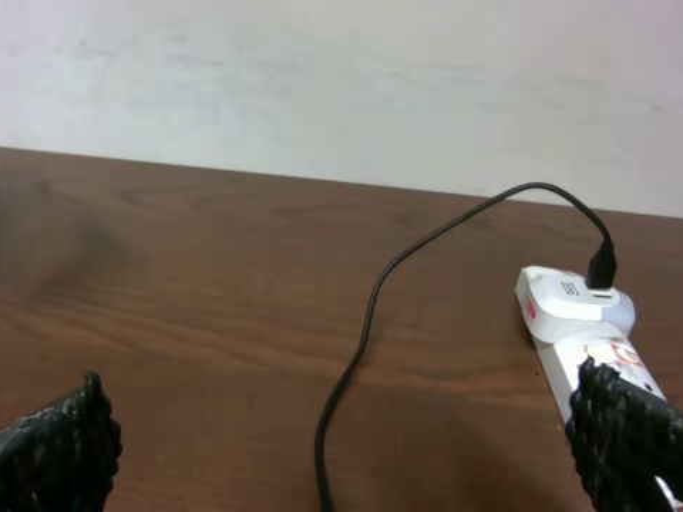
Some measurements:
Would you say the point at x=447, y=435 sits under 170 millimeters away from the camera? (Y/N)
N
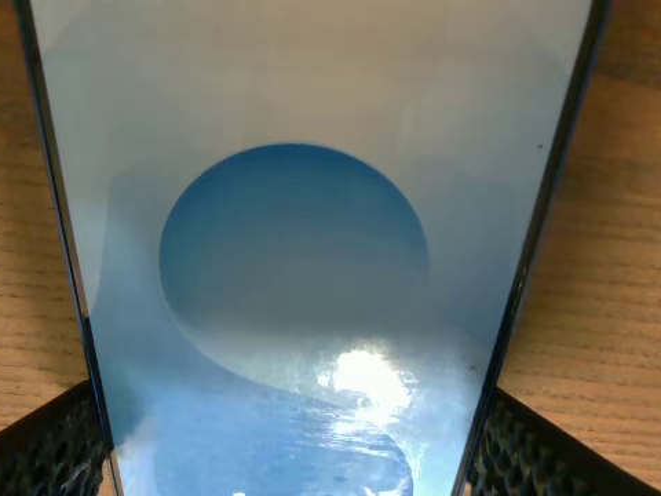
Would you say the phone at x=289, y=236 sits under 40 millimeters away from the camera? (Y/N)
N
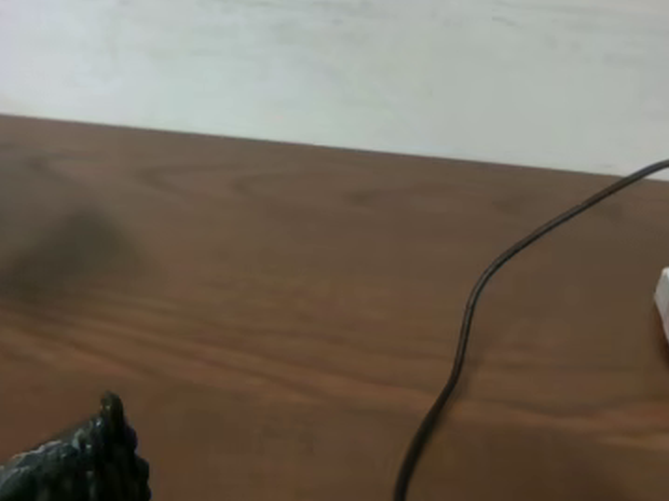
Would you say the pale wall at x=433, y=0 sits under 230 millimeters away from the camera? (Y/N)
N
